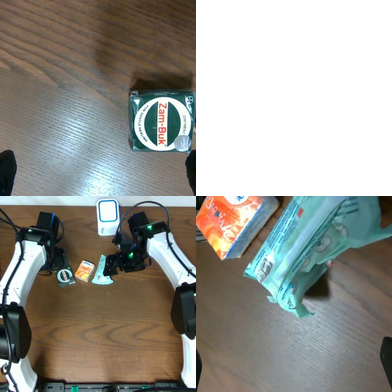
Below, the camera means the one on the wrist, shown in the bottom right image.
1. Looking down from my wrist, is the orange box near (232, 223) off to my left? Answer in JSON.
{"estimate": true}
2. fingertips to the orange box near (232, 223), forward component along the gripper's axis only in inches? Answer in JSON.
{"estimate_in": 3.4}
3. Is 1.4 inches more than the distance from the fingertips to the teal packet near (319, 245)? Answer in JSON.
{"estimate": false}
